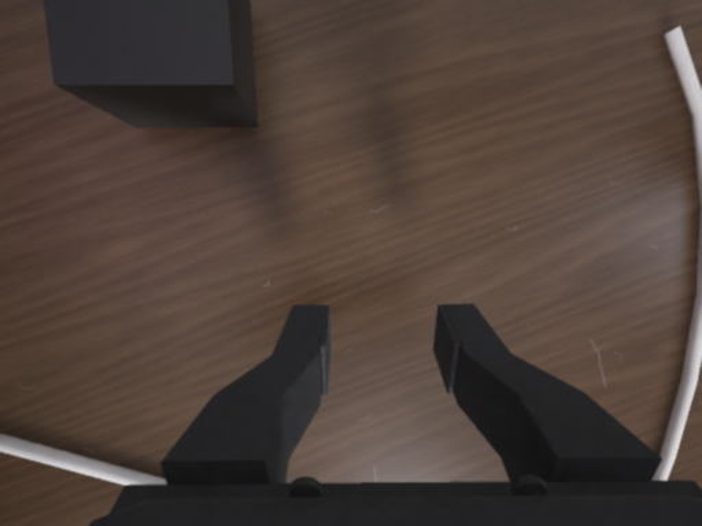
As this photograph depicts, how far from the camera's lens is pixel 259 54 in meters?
0.128

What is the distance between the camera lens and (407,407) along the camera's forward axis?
14.8 cm

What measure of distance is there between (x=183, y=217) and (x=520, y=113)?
130 mm

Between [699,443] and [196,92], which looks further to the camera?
[699,443]

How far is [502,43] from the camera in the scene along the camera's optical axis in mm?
136

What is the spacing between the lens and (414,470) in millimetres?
151

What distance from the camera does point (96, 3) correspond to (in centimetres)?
8.5

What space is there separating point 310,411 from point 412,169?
91 millimetres

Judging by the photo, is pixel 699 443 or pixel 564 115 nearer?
pixel 564 115

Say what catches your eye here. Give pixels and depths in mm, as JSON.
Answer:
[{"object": "cube", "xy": [156, 59], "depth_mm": 87}]

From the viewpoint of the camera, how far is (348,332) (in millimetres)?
142

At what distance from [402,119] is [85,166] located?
112 millimetres

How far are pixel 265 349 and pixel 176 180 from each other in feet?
0.227

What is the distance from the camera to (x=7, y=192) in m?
0.124

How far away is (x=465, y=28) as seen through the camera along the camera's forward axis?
0.438 feet

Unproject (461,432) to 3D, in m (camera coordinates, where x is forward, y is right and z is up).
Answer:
(0.152, 0.045, -0.070)

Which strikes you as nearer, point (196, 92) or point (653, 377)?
point (196, 92)

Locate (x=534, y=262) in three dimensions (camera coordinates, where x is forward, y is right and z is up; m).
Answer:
(0.146, 0.073, 0.000)
